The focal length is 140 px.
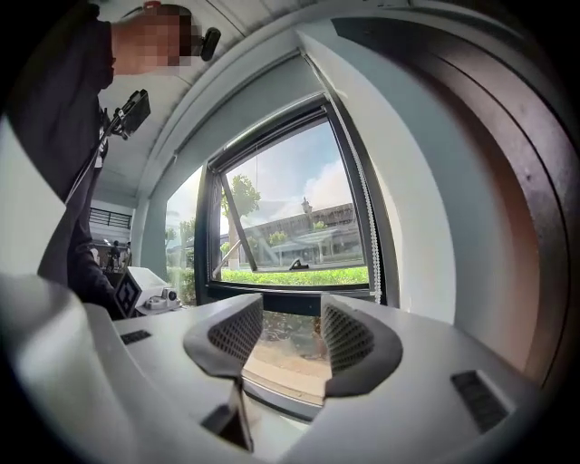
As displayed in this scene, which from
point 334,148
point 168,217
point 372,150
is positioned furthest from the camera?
point 168,217

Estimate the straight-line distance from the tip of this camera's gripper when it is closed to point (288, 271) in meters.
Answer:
0.76

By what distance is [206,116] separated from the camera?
3.254 feet

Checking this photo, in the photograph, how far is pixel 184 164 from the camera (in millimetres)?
1118

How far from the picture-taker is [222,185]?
89.6cm

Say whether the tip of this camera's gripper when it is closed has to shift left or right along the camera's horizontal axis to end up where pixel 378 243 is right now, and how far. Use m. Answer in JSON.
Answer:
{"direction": "right", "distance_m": 0.246}

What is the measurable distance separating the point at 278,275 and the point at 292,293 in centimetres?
44.5

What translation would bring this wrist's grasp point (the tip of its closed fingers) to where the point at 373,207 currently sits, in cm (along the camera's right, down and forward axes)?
(23.5, -11.4, 23.0)

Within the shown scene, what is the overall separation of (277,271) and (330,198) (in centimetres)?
55.9

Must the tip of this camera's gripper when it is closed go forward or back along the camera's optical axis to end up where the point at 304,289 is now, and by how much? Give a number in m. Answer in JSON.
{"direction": "forward", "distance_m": 0.336}

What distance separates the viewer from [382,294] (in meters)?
0.31

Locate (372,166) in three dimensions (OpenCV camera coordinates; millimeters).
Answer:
(236, -184, 338)

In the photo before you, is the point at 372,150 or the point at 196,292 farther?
the point at 196,292

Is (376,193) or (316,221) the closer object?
(376,193)

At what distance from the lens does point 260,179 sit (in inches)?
31.53

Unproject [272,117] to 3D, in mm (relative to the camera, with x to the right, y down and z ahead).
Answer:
(-88, -569, 572)

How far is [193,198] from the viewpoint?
87.5 cm

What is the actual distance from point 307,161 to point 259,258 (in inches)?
26.78

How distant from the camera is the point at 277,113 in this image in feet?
1.82

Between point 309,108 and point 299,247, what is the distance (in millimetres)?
726

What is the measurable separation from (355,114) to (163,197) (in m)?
2.14

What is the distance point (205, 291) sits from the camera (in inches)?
27.26

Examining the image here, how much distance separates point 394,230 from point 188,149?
1828 millimetres

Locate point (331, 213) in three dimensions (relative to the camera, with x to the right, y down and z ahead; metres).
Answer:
(0.217, -0.089, 0.696)

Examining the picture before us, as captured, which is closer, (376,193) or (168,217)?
(376,193)

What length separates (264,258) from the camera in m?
0.91

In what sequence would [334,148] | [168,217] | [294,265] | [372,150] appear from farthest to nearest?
1. [168,217]
2. [294,265]
3. [334,148]
4. [372,150]
